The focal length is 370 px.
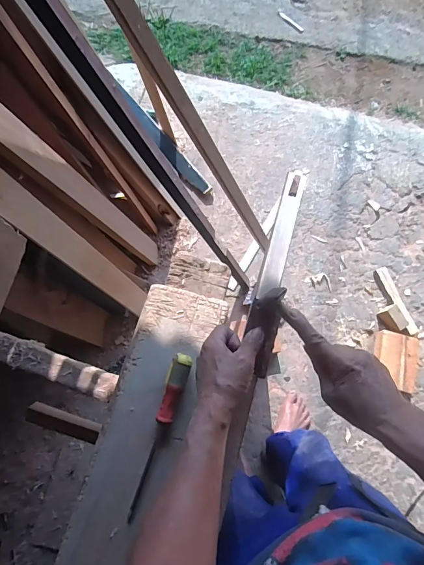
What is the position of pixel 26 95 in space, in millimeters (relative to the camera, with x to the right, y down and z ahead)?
(-405, -409, 799)

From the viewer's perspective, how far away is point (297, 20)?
1.878 meters

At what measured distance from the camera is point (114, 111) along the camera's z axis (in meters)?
0.694

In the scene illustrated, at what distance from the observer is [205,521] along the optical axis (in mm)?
346

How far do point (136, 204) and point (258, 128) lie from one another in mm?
699

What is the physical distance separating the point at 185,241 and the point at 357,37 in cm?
145.9

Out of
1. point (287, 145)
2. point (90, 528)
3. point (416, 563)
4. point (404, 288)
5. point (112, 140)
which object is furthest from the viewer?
point (287, 145)

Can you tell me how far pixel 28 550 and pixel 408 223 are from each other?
1.709m

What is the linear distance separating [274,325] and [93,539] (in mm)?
391

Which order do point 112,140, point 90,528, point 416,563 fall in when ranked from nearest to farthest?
point 416,563 < point 90,528 < point 112,140

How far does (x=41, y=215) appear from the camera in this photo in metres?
0.823

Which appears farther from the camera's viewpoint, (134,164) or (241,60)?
(241,60)

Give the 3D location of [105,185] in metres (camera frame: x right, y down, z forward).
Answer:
(-0.348, -0.316, 1.191)

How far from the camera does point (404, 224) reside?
4.830 feet

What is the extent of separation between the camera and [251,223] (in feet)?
3.837

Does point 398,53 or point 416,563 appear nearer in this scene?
point 416,563

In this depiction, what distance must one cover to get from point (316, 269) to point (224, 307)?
2.845ft

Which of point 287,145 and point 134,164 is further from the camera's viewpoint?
point 287,145

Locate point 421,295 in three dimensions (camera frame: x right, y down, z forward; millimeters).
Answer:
(785, 50, 1372)

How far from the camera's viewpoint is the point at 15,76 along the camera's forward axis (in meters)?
0.768

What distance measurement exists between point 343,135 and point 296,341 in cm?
92.6

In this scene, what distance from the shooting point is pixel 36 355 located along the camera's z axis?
685 millimetres

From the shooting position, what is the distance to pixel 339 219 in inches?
57.56
